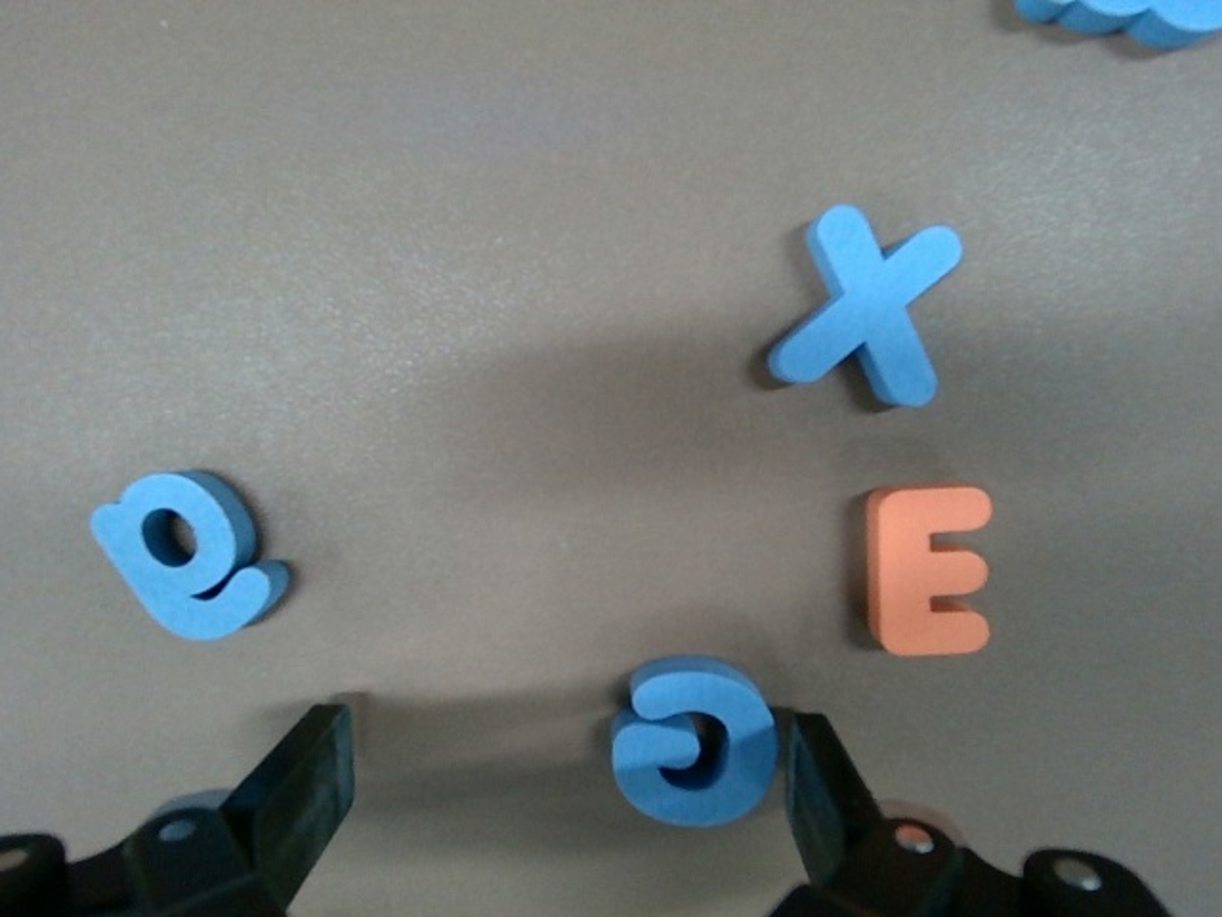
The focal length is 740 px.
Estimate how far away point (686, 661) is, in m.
0.145
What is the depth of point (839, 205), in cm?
13.6
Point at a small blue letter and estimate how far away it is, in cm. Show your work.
Position in the image: (167, 577)
Edge pixels: (141, 480), (241, 627)
Apparent size = √((241 − 141)² + (627 − 480)²) = 178 px
Real size ≈ 3.3 cm
Distance from the camera = focal length × real size / apparent size = 740 × 3.3 / 178 = 13.7 cm
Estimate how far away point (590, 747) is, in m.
0.149
